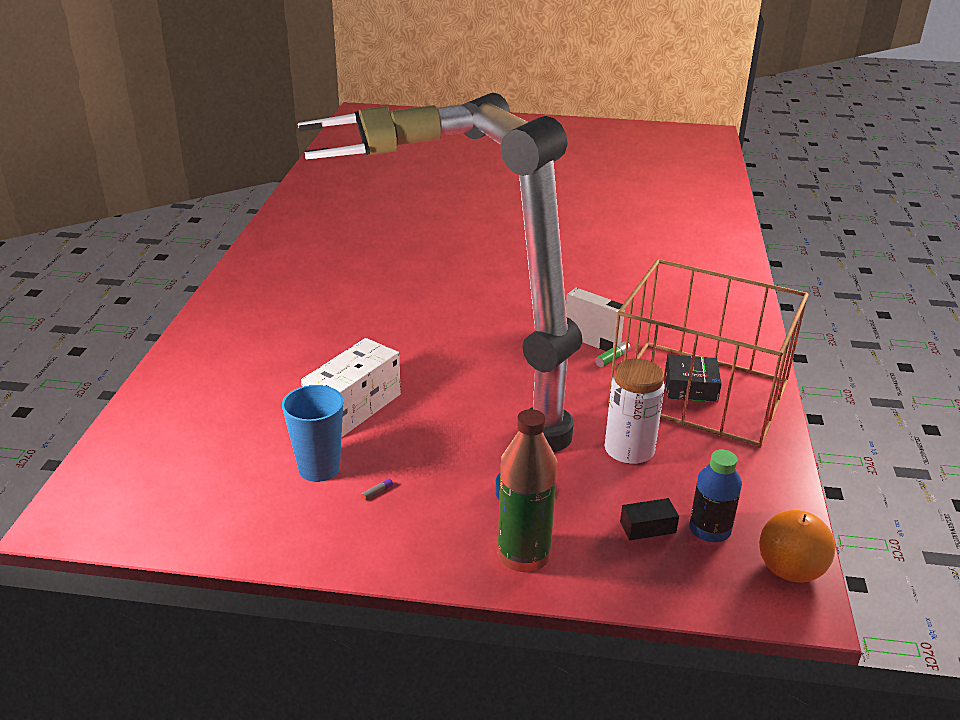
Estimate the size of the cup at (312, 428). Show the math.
True span ≈ 12.5 cm
Edges: (312, 385), (312, 481)
Apparent span = 481 − 385 = 96 px
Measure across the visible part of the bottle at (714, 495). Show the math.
True span ≈ 5.1 cm
Edges: (695, 491), (738, 500)
Apparent span = √((738 − 695)² + (500 − 491)²) = 44 px
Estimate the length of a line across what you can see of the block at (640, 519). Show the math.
True span ≈ 6.9 cm
Edges: (621, 523), (677, 514)
Apparent span = √((677 − 621)² + (523 − 514)²) = 57 px
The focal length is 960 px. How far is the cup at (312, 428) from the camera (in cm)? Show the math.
Depth = focal length × true span / apparent span = 960 × 12.5 / 96 = 125.0 cm
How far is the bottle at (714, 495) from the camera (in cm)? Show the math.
Depth = focal length × true span / apparent span = 960 × 5.1 / 44 = 111.3 cm
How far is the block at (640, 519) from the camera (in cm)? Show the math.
Depth = focal length × true span / apparent span = 960 × 6.9 / 57 = 116.2 cm
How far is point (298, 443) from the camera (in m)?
1.217
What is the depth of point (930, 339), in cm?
281.6
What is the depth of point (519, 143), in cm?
110.5
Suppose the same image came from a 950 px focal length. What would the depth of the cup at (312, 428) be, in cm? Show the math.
Depth = focal length × true span / apparent span = 950 × 12.5 / 96 = 123.7 cm
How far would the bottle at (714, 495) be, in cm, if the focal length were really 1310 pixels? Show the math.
Depth = focal length × true span / apparent span = 1310 × 5.1 / 44 = 151.8 cm
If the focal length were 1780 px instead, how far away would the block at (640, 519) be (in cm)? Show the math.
Depth = focal length × true span / apparent span = 1780 × 6.9 / 57 = 215.5 cm
